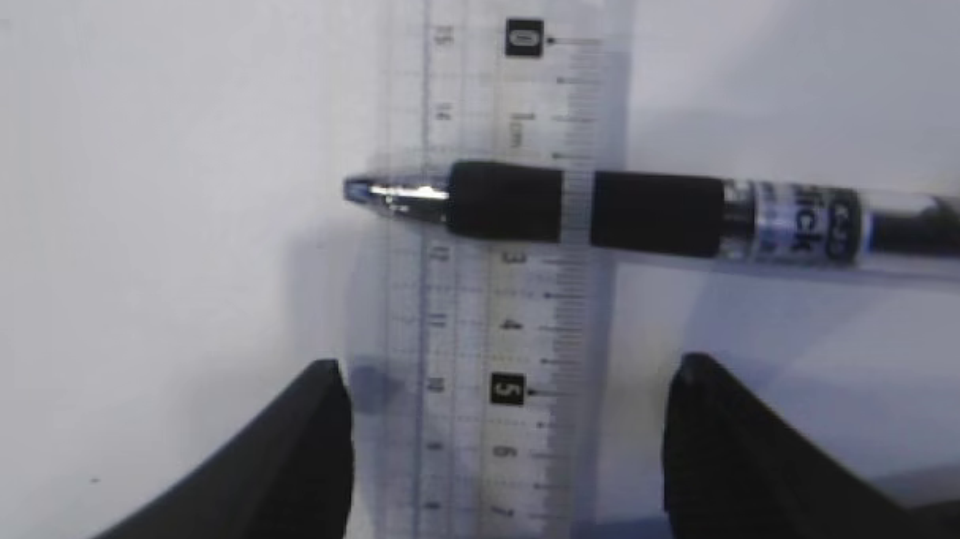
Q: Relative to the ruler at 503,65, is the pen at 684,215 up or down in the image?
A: Down.
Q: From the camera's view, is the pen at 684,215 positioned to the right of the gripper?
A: Yes.
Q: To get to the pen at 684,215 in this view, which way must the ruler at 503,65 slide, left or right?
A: Right.
